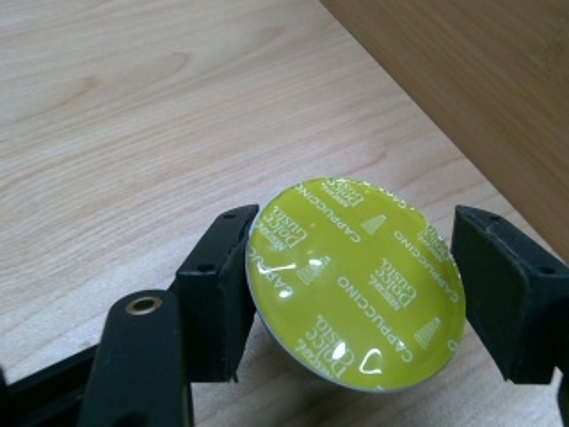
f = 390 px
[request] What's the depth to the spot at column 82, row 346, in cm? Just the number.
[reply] 11.9
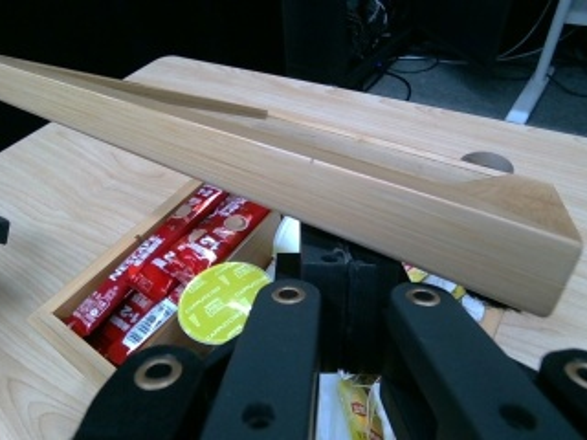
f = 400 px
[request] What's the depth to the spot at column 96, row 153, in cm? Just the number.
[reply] 49.2
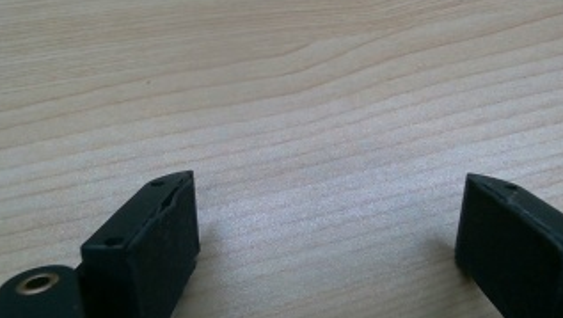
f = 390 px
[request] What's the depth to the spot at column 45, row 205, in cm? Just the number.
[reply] 11.6
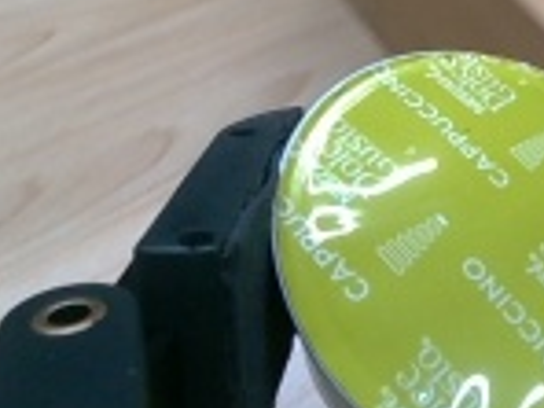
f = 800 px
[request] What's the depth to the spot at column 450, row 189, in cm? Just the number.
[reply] 7.7
